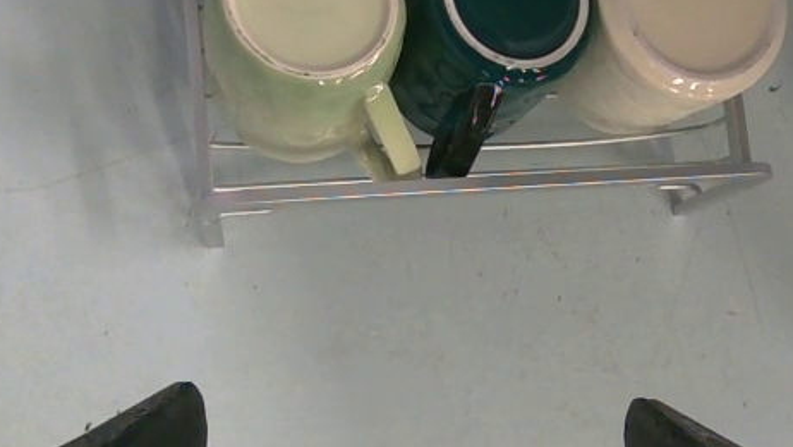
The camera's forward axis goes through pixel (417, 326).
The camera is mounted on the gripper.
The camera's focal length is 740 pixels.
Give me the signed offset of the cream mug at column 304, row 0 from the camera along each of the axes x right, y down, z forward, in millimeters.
-46, -132, 299
